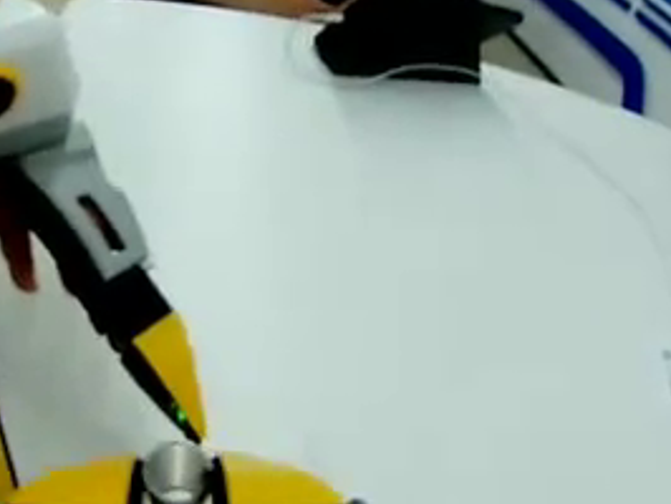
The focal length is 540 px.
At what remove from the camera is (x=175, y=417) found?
0.187m

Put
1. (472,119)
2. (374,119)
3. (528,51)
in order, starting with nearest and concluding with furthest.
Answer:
(374,119) < (472,119) < (528,51)

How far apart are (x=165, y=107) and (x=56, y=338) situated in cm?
24.4

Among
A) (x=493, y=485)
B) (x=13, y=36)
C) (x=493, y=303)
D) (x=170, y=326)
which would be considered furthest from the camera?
(x=493, y=303)

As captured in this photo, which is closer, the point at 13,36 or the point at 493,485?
the point at 13,36

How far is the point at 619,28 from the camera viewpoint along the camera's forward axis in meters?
2.413

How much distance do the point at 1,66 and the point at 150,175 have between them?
24.2 cm

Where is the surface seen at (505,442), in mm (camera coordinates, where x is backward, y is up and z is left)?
(-309, -117, -113)

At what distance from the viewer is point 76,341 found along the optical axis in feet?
0.853

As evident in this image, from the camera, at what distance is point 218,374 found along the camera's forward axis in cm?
27.9

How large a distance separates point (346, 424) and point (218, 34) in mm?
453

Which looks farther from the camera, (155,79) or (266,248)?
(155,79)

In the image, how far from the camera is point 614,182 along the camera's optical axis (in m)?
0.607

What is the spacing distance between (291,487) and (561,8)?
348.5cm

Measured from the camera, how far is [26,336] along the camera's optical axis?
0.249m

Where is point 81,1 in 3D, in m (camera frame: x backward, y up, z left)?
(-0.532, 0.305, 0.291)

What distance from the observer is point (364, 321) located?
0.338 meters

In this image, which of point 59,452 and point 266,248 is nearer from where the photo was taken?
point 59,452

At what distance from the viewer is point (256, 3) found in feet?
2.895

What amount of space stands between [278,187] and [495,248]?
0.188m

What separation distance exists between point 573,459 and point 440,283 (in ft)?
0.531

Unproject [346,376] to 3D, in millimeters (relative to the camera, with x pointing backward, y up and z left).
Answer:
(-306, -72, -9)

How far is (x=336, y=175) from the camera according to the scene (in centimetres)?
43.2
